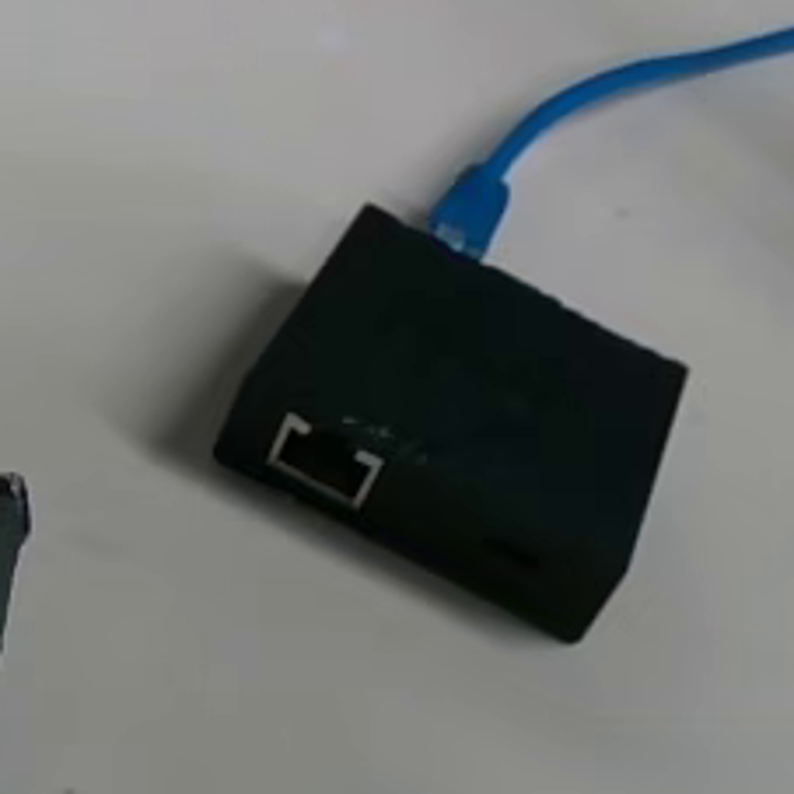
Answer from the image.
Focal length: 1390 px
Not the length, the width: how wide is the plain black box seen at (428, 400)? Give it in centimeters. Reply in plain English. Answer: Edge to edge, the plain black box seen at (428, 400) spans 5 cm.
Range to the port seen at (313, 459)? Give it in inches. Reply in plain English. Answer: The camera sees the port seen at (313, 459) at a depth of 7 in.
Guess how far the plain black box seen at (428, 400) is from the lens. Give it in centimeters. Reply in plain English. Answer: The distance between the lens and the plain black box seen at (428, 400) is 18 cm.
